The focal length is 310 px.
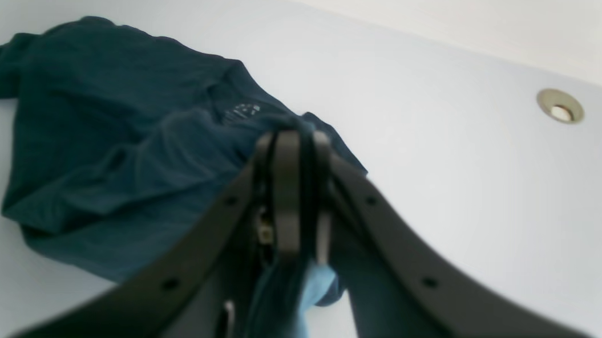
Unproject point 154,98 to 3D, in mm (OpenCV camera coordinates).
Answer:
(-162, -78, 348)

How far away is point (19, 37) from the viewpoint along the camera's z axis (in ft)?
1.159

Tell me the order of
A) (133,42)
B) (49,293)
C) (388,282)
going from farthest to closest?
(133,42) → (49,293) → (388,282)

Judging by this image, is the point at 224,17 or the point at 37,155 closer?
the point at 37,155

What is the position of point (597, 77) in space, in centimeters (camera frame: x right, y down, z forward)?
(47.6, -14.7, 49.4)

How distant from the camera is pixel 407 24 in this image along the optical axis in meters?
0.498

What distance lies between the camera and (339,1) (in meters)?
0.496

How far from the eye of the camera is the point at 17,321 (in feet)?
0.806

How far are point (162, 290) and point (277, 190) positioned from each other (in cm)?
4.6

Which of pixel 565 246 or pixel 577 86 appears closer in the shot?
pixel 565 246

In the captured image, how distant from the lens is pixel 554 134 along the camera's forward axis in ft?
1.416

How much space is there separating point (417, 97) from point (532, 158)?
0.165m

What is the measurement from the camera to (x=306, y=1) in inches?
19.76

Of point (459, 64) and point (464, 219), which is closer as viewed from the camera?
point (464, 219)

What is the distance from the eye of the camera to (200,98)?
37.4cm

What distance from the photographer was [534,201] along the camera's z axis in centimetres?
36.9

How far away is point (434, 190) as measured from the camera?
0.359m

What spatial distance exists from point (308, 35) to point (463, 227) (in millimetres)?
335

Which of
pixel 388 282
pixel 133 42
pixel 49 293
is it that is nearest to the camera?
pixel 388 282

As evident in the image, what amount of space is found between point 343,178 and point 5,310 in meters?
0.315

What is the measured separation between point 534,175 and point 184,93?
17.45 inches

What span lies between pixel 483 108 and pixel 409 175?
175 mm

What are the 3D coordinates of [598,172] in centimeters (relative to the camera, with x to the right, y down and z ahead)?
(39.2, 0.5, 40.5)
